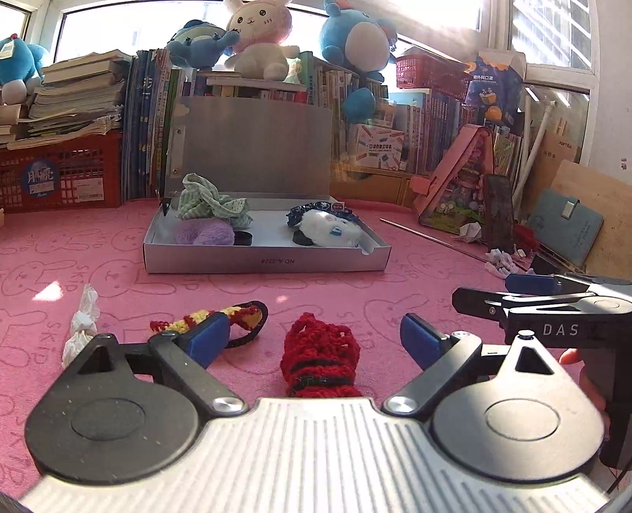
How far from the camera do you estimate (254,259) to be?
1.048ft

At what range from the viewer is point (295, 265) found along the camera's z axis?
1.109ft

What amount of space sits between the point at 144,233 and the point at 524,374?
0.445 metres

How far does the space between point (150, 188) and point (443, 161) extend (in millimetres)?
632

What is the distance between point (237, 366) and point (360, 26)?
2.319ft

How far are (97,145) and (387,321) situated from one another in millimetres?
544

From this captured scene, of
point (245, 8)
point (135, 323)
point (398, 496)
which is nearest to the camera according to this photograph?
point (398, 496)

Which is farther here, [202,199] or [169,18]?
[169,18]

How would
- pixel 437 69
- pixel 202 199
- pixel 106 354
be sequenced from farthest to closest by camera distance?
pixel 437 69
pixel 202 199
pixel 106 354

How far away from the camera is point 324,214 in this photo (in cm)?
40.0

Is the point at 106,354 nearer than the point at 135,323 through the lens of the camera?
Yes

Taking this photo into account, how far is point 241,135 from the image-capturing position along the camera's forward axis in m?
0.517

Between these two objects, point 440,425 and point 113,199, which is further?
point 113,199

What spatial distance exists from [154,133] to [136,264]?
0.296m

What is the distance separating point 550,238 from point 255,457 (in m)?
0.813

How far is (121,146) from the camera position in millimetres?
436

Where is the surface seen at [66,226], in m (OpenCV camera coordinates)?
(-0.404, -0.036, 0.353)

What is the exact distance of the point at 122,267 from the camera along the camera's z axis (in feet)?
0.949

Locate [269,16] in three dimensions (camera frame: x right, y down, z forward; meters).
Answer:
(-0.102, -0.517, 0.503)

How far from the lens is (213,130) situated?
19.57 inches

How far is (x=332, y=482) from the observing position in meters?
0.039

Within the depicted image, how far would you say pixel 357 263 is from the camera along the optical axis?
365 mm

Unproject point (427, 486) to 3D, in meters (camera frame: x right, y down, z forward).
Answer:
(0.019, 0.041, 0.036)
